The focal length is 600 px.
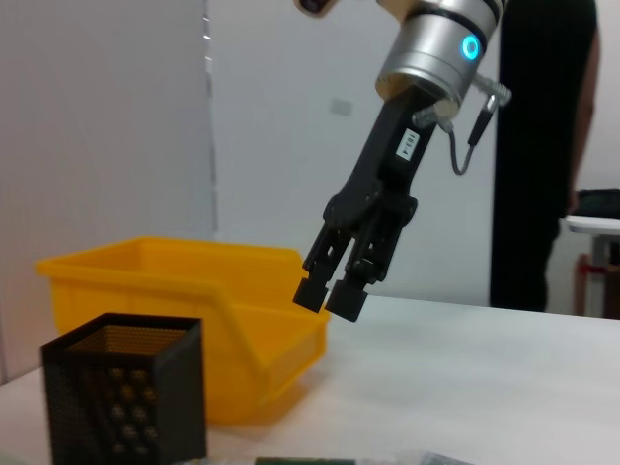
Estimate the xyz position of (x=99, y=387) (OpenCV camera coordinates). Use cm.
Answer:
(-11.7, 8.6, 33.5)

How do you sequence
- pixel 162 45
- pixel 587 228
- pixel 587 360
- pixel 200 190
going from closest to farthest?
1. pixel 587 360
2. pixel 162 45
3. pixel 200 190
4. pixel 587 228

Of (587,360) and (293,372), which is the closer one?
(293,372)

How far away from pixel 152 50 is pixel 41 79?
19.3 centimetres

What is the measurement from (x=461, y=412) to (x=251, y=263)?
231 mm

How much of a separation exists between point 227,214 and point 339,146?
204mm

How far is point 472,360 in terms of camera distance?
0.623m

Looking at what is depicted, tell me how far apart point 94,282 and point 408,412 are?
28.2 cm

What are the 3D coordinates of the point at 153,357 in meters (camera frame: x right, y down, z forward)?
(-0.086, 0.069, 0.330)

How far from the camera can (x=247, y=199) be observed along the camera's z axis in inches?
35.56

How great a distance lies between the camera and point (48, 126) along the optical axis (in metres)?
0.595

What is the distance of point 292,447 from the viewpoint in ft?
1.482

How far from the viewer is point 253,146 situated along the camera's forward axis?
2.899ft

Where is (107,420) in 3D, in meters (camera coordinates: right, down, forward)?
(-0.114, 0.105, 0.338)

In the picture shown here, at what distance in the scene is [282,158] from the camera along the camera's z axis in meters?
0.874

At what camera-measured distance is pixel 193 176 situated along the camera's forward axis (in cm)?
85.0

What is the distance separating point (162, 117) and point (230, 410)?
1.432ft

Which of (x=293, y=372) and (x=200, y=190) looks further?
(x=200, y=190)

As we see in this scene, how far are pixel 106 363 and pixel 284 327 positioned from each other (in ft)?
0.825

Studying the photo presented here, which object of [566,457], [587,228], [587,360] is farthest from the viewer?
[587,228]

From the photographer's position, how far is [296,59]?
2.756ft

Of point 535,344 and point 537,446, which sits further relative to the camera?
point 535,344

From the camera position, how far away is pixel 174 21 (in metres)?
0.790
